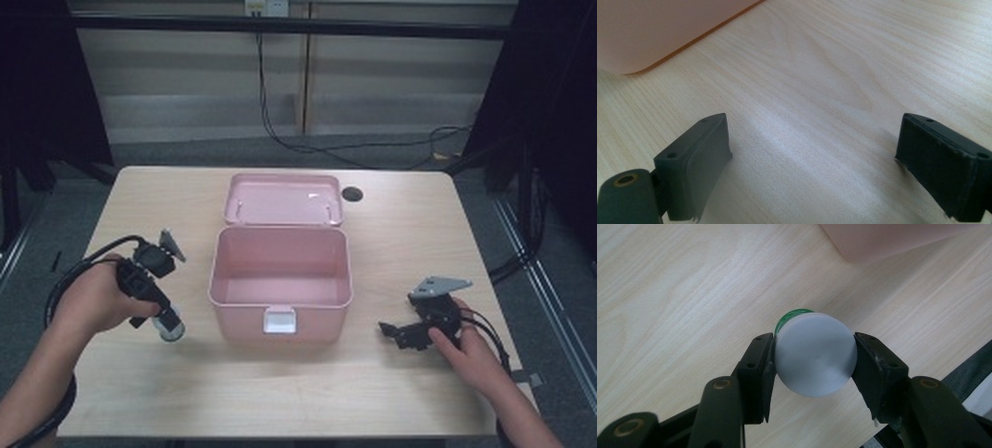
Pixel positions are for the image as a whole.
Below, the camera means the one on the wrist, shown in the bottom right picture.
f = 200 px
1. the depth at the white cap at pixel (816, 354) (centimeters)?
Approx. 9.3 centimetres.
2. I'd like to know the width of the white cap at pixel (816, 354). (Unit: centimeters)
Approx. 3.9 centimetres.
